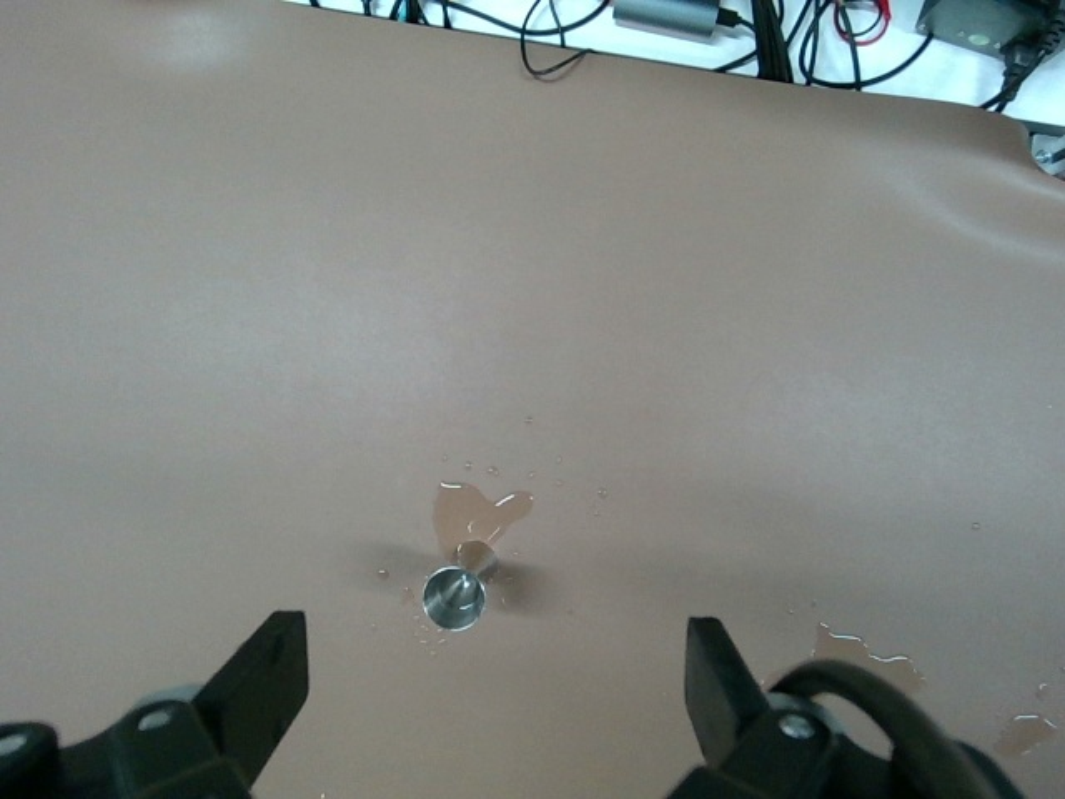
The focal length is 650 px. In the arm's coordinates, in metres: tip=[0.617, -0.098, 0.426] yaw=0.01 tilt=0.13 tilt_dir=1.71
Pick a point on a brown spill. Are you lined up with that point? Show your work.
Brown spill: at (463, 516)
Where the gripper would land: (536, 494)
Gap right in the picture ≈ -0.068 m
Gap up in the picture ≈ -0.020 m
Picture right, in the arm's axes = (cos(yaw), sin(yaw)) = (cos(0.01), sin(0.01)) = (1.000, 0.010)
Picture up, in the arm's axes = (-sin(yaw), cos(yaw)) = (-0.010, 1.000)
Move = gap right × picture right + gap up × picture up = -0.068 × (1.000, 0.010) + (-0.020) × (-0.010, 1.000) = (-0.068, -0.021) m
New position = tip + move = (0.617, -0.098) + (-0.068, -0.021) = (0.549, -0.119) m
Length of the move = √((-0.068)² + (-0.021)²) = 0.071 m
Lined up (within 0.02 m)? 0.071 ≥ 0.02, so no
